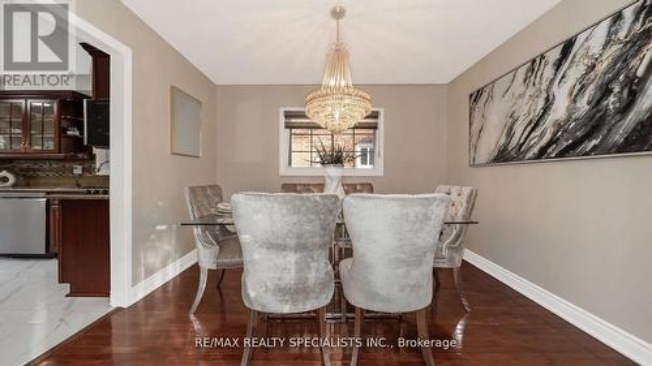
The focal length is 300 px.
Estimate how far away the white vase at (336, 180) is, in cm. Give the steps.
Opposite edges: (340, 165), (340, 199)
Real size ≈ 29.5 cm
Size in pixels = 199 − 165 = 34 px
Depth = focal length × real size / size in pixels = 300 × 29.5 / 34 = 260.3 cm
